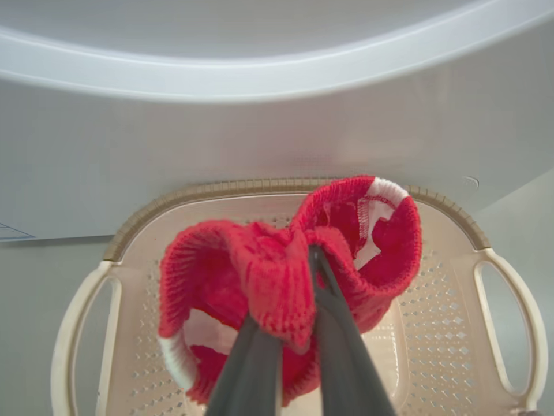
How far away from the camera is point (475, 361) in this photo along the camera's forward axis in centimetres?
17.3

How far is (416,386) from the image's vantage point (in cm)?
20.3

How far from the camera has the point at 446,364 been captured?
18.7 cm

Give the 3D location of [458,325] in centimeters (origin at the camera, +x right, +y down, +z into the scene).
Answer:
(13.0, 8.4, 18.8)

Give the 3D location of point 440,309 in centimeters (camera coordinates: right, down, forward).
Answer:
(12.4, 7.7, 20.2)

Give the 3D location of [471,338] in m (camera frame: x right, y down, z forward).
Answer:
(0.134, 0.090, 0.178)

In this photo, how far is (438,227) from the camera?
205 millimetres

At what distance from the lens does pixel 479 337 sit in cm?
17.4

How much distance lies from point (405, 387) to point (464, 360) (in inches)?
2.23

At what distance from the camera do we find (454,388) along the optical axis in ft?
0.586

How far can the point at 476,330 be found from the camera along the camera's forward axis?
0.176m

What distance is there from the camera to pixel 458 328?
0.187 m

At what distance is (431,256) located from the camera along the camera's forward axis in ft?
0.699
